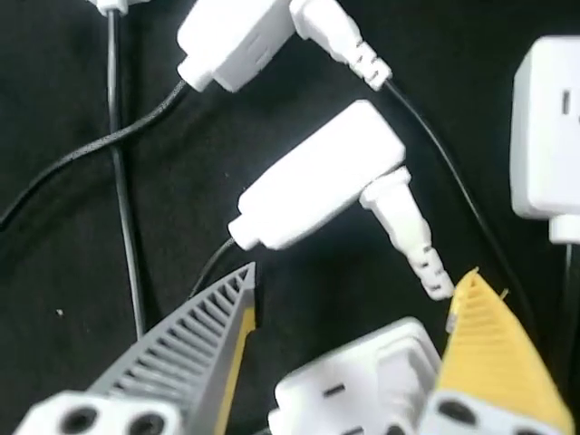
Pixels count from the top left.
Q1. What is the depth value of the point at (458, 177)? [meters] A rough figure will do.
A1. 0.13 m

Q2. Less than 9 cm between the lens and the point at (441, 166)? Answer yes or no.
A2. no

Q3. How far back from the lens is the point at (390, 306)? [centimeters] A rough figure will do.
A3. 13 cm

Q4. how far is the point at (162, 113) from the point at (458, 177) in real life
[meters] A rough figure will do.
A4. 0.11 m

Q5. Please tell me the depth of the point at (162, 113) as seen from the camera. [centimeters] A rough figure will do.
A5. 16 cm

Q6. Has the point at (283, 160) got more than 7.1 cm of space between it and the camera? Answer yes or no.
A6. yes

